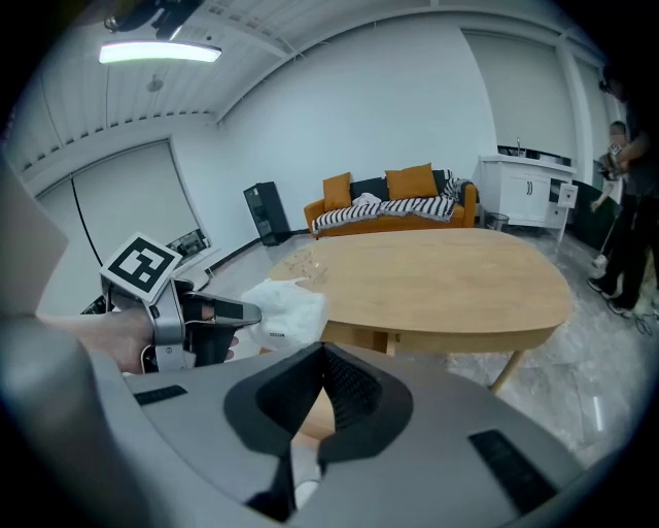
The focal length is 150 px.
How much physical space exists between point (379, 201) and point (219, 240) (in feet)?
8.885

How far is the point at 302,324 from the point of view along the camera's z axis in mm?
201

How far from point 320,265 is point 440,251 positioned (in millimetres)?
397

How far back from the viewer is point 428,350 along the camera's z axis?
0.298 m

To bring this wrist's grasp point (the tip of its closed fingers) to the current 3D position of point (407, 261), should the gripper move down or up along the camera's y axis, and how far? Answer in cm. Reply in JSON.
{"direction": "up", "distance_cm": 6.9}

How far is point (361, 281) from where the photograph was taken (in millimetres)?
407

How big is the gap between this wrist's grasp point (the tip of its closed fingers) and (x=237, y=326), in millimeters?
128

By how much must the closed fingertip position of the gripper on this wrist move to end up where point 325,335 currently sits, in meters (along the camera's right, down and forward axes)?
(0.006, 0.137, 0.303)

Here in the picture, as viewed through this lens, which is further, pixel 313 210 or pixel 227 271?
pixel 227 271

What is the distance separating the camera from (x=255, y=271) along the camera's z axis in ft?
6.260

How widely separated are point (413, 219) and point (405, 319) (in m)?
1.250

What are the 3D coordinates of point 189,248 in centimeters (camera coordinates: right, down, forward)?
(-235.6, -32.8, 217.5)

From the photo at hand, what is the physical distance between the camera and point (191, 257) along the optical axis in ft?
7.127

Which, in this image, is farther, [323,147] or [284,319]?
[323,147]

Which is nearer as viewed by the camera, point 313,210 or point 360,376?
point 360,376

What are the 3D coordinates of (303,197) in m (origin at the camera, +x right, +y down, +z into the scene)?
(-0.362, -1.094, 2.314)

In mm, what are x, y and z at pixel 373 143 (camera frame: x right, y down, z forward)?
(558, -1460, 1521)

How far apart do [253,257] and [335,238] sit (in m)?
2.109

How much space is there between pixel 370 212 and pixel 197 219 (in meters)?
2.824

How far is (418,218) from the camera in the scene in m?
1.202

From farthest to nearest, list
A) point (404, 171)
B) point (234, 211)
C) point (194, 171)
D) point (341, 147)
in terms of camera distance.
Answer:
point (234, 211) → point (194, 171) → point (341, 147) → point (404, 171)

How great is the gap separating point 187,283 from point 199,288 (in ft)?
7.846

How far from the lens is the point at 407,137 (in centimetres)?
132.7

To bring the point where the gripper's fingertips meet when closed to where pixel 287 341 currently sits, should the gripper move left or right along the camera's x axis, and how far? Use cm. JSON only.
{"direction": "left", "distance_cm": 4.3}

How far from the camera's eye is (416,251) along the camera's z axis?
45.9 cm

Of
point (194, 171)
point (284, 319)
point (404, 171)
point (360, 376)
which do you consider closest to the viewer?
point (360, 376)

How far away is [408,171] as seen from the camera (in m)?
1.400
